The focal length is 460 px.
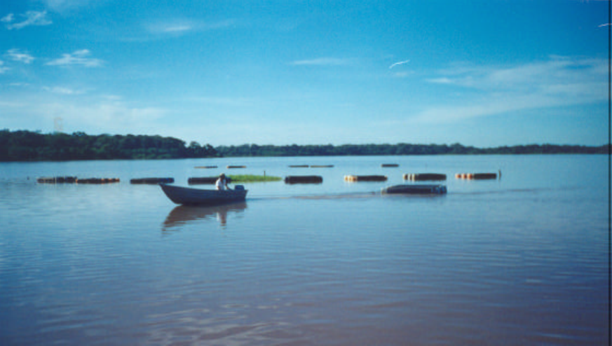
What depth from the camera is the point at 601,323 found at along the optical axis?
30.7 feet

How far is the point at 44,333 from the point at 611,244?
19.0 metres

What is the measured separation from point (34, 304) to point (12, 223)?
55.6 ft

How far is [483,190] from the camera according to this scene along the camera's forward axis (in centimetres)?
4909

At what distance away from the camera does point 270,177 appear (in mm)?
68812

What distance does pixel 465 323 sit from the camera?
9242 millimetres

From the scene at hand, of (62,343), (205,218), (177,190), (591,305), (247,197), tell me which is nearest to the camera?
(62,343)

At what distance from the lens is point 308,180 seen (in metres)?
64.1

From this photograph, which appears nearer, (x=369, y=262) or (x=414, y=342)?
(x=414, y=342)

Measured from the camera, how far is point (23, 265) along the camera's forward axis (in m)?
14.6

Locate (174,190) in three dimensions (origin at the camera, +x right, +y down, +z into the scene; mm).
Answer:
(-9163, 1194, 31656)

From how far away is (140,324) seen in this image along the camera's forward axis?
367 inches

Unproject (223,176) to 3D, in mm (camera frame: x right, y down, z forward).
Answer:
(-6256, 239, 34438)

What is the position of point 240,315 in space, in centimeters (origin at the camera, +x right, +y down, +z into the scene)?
(-141, 306, 976)

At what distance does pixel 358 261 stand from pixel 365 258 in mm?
506

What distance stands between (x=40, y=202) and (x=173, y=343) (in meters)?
34.5

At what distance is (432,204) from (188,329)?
2712 centimetres

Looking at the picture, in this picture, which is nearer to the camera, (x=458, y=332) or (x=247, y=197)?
(x=458, y=332)

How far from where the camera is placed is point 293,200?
3719 cm

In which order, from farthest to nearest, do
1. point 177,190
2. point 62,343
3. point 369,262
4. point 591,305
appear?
point 177,190
point 369,262
point 591,305
point 62,343

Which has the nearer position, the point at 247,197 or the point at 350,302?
the point at 350,302

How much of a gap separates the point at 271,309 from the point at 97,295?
456 centimetres

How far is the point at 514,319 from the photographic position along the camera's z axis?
31.1 ft
